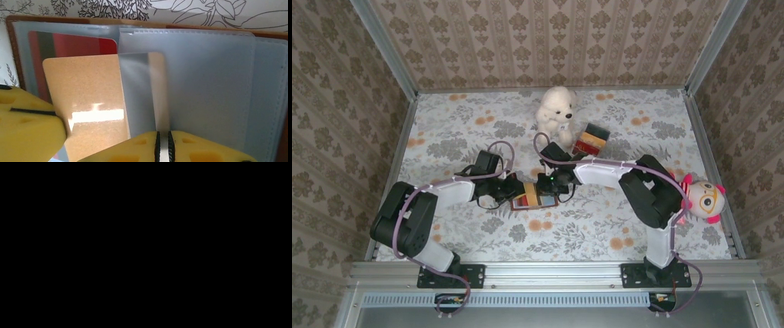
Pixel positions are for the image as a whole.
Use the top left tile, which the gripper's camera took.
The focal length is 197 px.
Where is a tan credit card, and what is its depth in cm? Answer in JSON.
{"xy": [90, 100], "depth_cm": 9.1}
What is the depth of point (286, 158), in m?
0.077
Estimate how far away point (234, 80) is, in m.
0.074
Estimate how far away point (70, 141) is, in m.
0.098
